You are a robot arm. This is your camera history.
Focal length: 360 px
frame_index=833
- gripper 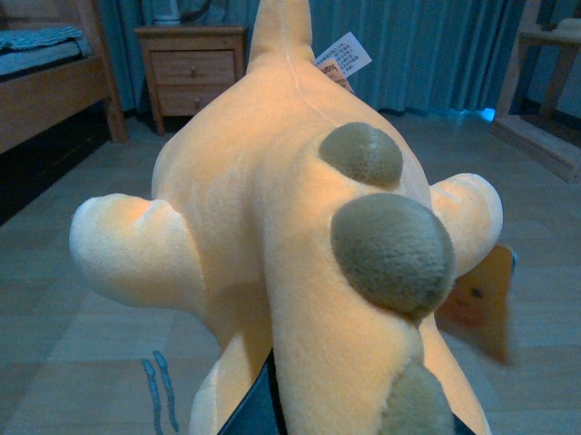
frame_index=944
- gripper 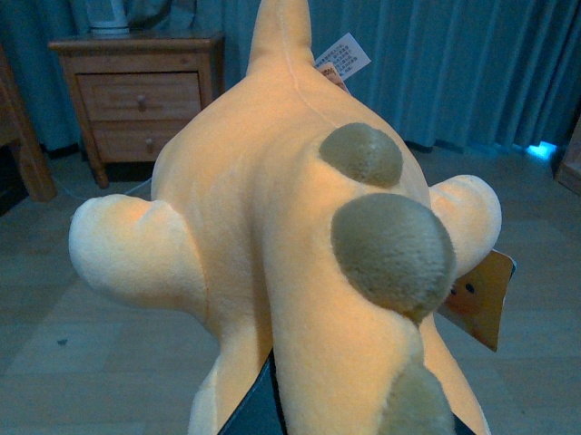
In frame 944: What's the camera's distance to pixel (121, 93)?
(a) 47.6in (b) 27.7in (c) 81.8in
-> a
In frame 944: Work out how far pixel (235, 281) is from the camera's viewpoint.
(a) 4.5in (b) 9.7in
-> a
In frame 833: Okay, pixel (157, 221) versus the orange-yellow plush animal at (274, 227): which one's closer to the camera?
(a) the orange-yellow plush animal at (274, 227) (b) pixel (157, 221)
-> a
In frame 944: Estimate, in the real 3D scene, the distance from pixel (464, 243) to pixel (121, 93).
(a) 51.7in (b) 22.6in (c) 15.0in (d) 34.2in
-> a
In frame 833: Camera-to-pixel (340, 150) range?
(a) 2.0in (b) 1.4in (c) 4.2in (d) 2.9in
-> d
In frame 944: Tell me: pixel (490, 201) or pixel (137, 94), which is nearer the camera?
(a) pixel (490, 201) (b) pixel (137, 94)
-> a
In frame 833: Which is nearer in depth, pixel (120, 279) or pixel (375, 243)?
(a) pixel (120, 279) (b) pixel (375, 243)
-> b
